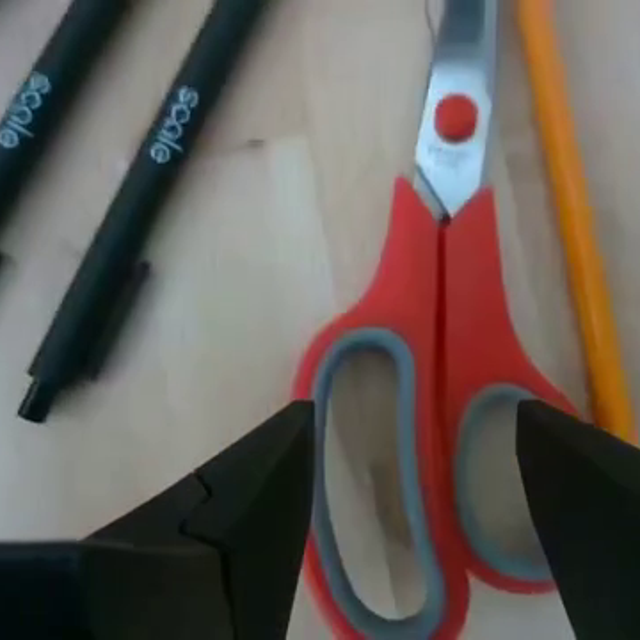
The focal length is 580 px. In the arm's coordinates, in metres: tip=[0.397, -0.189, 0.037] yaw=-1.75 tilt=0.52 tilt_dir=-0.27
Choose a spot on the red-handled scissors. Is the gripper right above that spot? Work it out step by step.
Red-handled scissors: at (443, 249)
Going straight down, the gripper lands at: (407, 425)
Error right in the image ≈ 0.009 m
Error up in the image ≈ 0.039 m
Image right, in the arm's axes = (cos(yaw), sin(yaw)) = (cos(-1.75), sin(-1.75)) = (-0.178, -0.984)
Image up, in the arm's axes = (-sin(yaw), cos(yaw)) = (0.984, -0.178)
Move = error right · image right + error up · image up = 0.009 · (-0.178, -0.984) + 0.039 · (0.984, -0.178) = (0.037, -0.016) m
Goal = tip + move = (0.397, -0.189) + (0.037, -0.016) = (0.434, -0.205) m
Length of the move = √(0.037² + (-0.016)²) = 0.040 m
Lined up (within 0.02 m)? 0.040 ≥ 0.02, so no
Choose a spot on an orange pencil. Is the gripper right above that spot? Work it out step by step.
Orange pencil: at (571, 230)
Going straight down, the gripper lands at: (407, 425)
Error right in the image ≈ 0.040 m
Error up in the image ≈ 0.045 m
Image right, in the arm's axes = (cos(yaw), sin(yaw)) = (cos(-1.75), sin(-1.75)) = (-0.178, -0.984)
Image up, in the arm's axes = (-sin(yaw), cos(yaw)) = (0.984, -0.178)
Move = error right · image right + error up · image up = 0.040 · (-0.178, -0.984) + 0.045 · (0.984, -0.178) = (0.037, -0.047) m
Goal = tip + move = (0.397, -0.189) + (0.037, -0.047) = (0.434, -0.236) m
Length of the move = √(0.037² + (-0.047)²) = 0.060 m
Lined up (within 0.02 m)? 0.060 ≥ 0.02, so no
